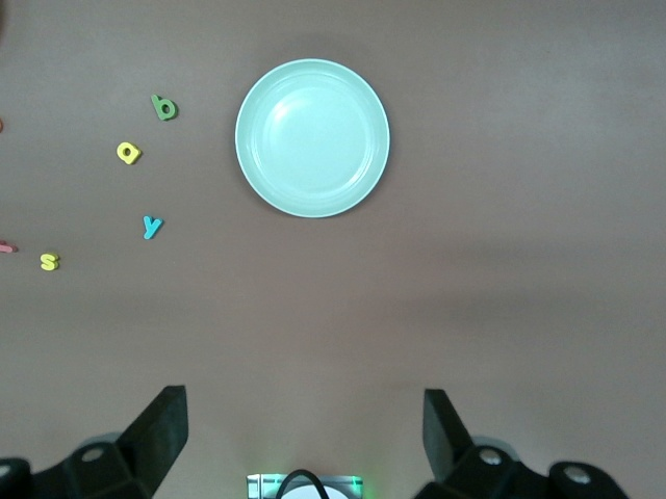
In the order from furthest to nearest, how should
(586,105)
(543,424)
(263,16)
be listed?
(543,424)
(586,105)
(263,16)

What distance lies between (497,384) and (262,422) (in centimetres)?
38.4

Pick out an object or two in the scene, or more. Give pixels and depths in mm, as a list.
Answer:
- green plate [312,137]: 535 mm

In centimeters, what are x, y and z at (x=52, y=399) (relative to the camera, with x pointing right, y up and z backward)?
(-45.2, -23.8, -63.6)

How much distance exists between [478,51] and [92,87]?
1.649 ft

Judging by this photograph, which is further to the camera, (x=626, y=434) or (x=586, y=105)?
(x=626, y=434)

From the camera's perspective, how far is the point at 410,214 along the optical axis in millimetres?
568

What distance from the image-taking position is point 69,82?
0.52 metres

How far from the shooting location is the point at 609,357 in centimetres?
63.2

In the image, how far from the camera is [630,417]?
2.168ft

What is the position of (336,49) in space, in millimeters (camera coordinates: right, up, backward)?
(1, 258, -512)

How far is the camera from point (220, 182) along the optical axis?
553mm

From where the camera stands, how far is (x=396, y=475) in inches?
26.92

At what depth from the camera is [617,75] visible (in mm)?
526

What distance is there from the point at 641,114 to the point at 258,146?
1.697 feet

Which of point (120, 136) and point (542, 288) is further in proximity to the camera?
point (542, 288)

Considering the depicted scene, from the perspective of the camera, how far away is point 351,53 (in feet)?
1.69

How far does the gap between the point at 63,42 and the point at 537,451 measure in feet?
3.05
